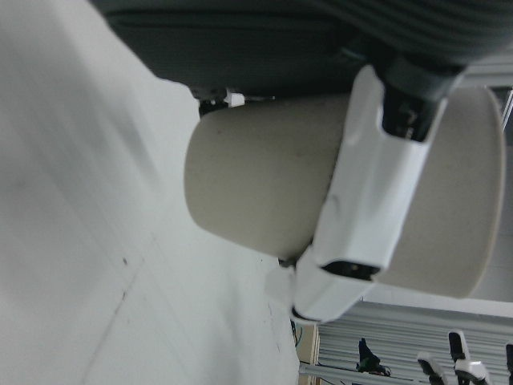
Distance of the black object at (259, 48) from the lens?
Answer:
4.3 inches
